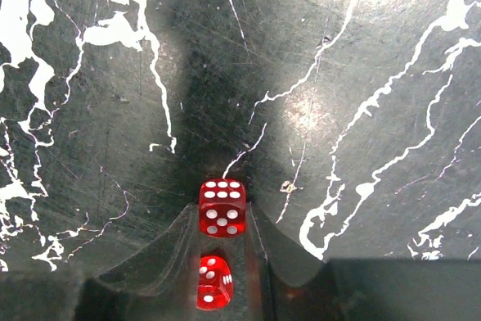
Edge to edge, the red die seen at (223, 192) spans 0.018 m.
